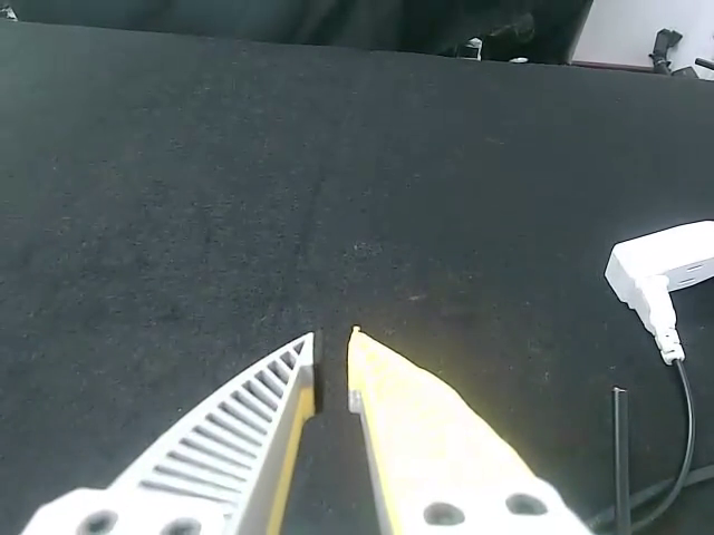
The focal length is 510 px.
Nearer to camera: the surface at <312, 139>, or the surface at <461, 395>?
surface at <461, 395>

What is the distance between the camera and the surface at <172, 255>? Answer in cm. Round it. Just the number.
27

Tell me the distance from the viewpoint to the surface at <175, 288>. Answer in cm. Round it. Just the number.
26

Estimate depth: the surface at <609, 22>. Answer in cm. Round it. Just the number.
125

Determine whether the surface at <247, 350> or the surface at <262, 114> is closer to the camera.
surface at <247, 350>

